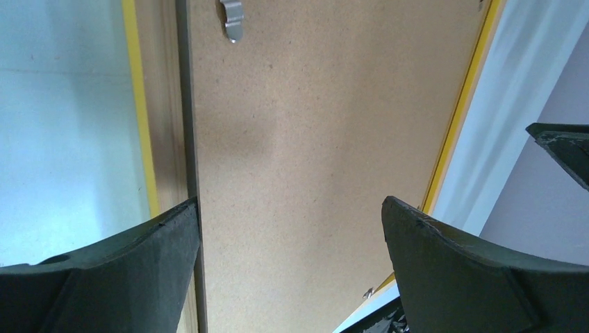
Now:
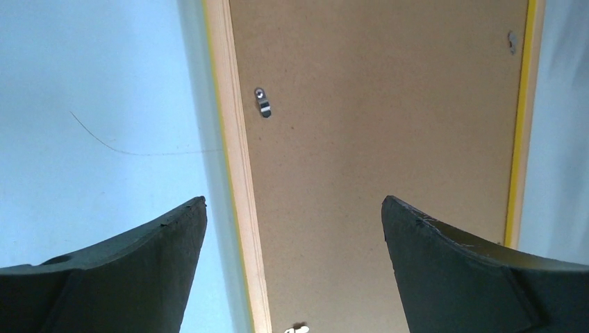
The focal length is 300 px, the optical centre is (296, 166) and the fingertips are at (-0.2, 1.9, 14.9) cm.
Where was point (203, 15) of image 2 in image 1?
out of view
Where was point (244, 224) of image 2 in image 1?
[163, 196]
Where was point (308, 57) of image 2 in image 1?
out of view
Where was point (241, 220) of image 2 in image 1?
[159, 188]
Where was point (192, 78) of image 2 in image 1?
out of view
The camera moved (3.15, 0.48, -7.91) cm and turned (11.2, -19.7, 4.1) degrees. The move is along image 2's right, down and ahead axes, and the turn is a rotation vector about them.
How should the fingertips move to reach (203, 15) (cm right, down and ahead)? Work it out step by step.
Same point in image 1: out of view, so can't triangulate
Depth ~ 21.0 cm
Right of the camera ~ -6.6 cm
Down from the camera ~ -10.7 cm
Offset = (right, down, depth) - fingertips = (-6.6, -10.7, 21.0) - (-0.2, 1.9, 14.9) = (-6.4, -12.6, 6.1) cm
Between the fingers? no
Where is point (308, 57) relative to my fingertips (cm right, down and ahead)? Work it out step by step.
Same point in image 1: out of view, so can't triangulate
Depth ~ 24.3 cm
Right of the camera = (x - centre x) * depth / focal length = (308 - 296) * 24.3 / 300 = 1.0 cm
Down from the camera = (y - centre y) * depth / focal length = (57 - 166) * 24.3 / 300 = -8.8 cm
Offset = (right, down, depth) - fingertips = (1.0, -8.8, 24.3) - (-0.2, 1.9, 14.9) = (1.2, -10.7, 9.4) cm
Between the fingers? no
